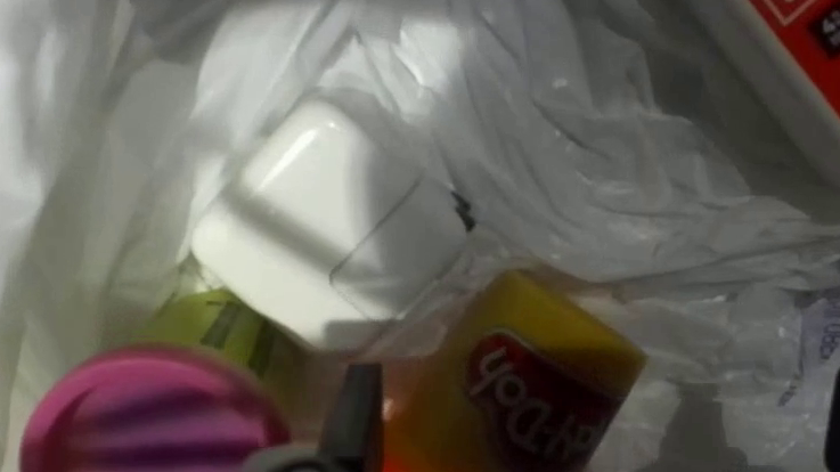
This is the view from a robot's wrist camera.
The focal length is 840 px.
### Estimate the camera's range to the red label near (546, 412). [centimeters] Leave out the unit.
16.6

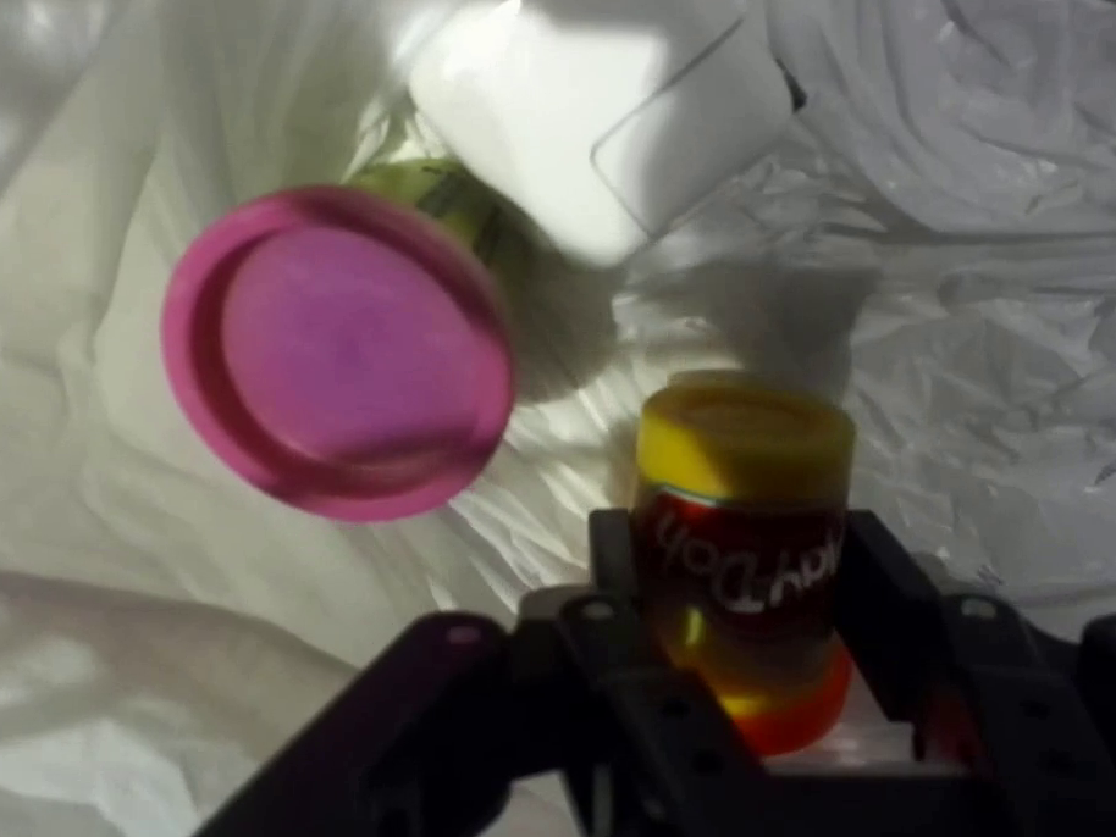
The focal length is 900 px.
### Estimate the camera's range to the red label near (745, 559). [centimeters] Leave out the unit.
14.2

